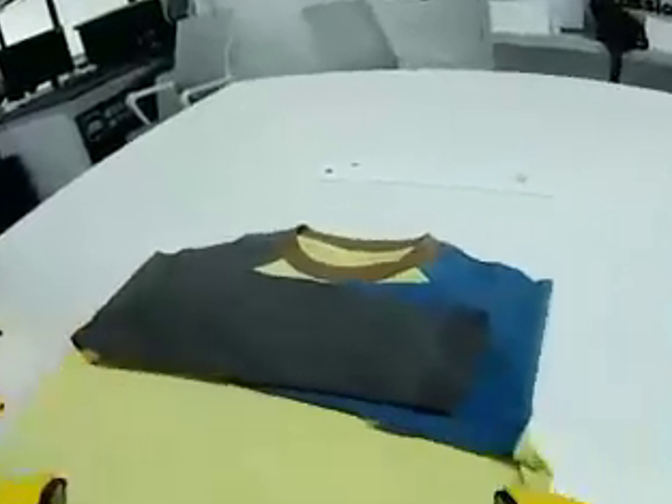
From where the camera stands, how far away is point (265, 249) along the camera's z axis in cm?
40.7

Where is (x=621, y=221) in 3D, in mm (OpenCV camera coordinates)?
(287, -34, 388)

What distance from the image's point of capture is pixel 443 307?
1.027 feet

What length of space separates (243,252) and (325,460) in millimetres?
229

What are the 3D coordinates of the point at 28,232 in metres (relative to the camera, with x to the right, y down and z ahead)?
(-0.443, -0.035, 0.550)

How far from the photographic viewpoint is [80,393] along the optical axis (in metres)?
0.280

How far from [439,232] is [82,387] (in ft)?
1.071

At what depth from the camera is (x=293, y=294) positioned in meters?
0.346

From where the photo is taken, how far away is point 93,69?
103.90 inches

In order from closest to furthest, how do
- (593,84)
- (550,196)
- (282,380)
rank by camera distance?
(282,380) → (550,196) → (593,84)

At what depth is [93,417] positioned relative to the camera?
0.855 ft

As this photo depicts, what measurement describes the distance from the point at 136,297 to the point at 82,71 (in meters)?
3.119

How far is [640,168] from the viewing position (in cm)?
48.1

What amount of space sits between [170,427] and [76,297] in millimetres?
217

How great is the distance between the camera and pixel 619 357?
0.845ft

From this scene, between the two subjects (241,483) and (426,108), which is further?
(426,108)

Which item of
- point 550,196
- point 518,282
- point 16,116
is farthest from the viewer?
point 16,116

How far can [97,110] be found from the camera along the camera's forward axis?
1950mm

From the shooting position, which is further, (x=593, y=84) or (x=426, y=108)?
(x=593, y=84)

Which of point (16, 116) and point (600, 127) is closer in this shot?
point (600, 127)

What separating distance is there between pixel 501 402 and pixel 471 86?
0.739 metres

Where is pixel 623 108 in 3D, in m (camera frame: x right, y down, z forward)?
(0.542, -0.270, 0.689)

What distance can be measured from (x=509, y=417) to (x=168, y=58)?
2.587 metres
